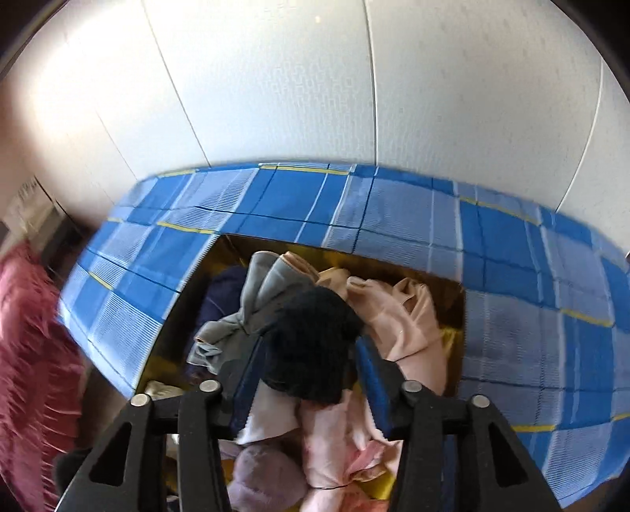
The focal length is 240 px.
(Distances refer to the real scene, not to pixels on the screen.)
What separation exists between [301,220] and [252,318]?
0.566 ft

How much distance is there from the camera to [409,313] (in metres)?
0.176

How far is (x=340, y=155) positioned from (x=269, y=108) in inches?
5.94

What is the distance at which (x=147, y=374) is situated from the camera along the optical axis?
0.196 metres

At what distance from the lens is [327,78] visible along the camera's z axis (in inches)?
10.66

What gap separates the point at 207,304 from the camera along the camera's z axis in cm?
24.0

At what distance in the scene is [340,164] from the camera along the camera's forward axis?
375 millimetres

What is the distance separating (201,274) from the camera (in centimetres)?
25.5

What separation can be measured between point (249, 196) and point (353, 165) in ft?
0.584

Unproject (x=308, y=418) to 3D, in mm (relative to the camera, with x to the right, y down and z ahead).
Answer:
(0, 103, 150)

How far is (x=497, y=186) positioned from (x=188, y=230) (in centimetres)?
53.4

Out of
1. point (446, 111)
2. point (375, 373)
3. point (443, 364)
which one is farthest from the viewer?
point (446, 111)

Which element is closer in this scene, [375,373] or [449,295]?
[375,373]

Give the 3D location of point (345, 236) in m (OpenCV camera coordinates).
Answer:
(0.045, -0.045, 0.293)

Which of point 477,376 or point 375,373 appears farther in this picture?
point 477,376

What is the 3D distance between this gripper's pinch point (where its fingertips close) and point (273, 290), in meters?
0.070

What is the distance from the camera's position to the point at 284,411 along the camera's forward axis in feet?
0.486

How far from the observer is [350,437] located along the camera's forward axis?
143 millimetres

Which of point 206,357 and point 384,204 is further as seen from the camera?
point 384,204

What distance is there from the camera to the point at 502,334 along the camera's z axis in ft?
0.622

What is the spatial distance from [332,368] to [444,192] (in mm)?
305

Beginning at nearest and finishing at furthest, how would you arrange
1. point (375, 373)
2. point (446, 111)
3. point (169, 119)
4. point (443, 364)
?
point (375, 373) → point (443, 364) → point (446, 111) → point (169, 119)

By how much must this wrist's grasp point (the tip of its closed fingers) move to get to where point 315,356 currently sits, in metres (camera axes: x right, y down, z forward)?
(0.003, 0.017, 0.019)

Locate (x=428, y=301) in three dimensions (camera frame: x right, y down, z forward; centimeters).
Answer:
(9.3, 2.2, 17.1)

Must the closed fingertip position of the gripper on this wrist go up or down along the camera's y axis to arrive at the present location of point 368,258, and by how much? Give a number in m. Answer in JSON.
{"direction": "up", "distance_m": 0.049}

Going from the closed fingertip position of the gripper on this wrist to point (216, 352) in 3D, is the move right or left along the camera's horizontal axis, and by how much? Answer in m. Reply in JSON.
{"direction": "left", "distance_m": 0.077}

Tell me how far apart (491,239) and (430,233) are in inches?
3.66
